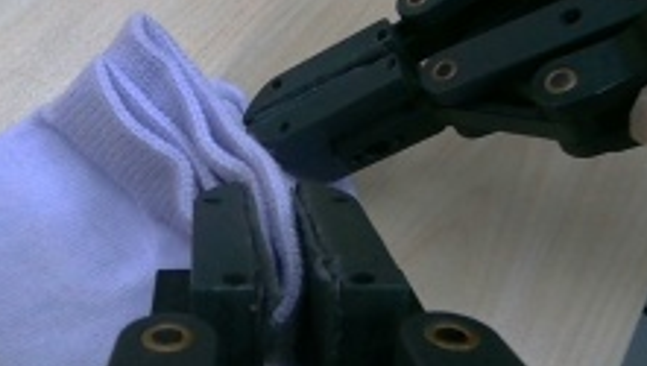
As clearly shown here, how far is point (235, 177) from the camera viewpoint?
0.382 ft

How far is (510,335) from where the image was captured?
188mm

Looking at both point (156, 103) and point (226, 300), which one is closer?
point (226, 300)

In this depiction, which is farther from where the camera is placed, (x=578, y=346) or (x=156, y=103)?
(x=578, y=346)

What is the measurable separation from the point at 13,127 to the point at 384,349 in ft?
0.36

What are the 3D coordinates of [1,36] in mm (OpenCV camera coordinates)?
(-80, -37, 149)

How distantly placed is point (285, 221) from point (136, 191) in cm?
4.8

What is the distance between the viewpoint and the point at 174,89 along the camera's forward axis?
0.391 feet

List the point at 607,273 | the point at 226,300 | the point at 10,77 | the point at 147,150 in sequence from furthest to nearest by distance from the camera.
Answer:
the point at 607,273, the point at 10,77, the point at 147,150, the point at 226,300

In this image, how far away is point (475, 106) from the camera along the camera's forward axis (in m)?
0.13

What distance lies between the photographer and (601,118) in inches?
4.50

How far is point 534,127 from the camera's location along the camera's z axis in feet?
0.40

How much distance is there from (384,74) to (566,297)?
10.5 cm

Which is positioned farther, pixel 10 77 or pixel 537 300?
pixel 537 300

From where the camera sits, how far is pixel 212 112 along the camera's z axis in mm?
121

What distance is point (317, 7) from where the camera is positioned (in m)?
0.20

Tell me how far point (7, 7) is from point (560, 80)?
12.8 cm

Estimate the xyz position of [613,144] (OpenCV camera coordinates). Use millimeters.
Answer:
(49, -7, 119)

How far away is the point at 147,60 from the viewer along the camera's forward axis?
0.12 metres

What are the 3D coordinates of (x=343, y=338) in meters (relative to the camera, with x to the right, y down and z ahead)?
(0.002, 0.018, 0.076)

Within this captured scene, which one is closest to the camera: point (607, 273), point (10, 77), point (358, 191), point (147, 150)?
point (147, 150)

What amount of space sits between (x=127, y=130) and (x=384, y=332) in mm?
68

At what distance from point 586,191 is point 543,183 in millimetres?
18
